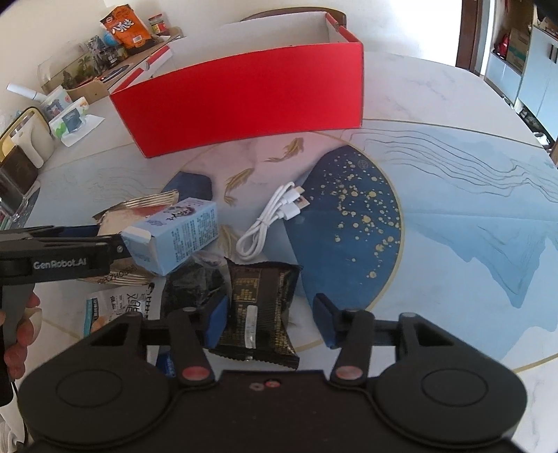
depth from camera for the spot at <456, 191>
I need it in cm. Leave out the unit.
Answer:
20.6
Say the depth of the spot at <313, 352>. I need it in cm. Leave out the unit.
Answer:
15.9
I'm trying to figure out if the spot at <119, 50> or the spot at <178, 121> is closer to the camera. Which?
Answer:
spot at <178, 121>
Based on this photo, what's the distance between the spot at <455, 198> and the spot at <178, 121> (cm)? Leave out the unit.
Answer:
30.6
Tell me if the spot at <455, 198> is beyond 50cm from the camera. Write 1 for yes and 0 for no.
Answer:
0
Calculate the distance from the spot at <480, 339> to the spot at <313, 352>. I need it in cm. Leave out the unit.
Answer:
12.9
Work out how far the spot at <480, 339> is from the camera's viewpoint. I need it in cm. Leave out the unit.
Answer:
13.5
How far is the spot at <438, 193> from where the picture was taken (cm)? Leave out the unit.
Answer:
20.9
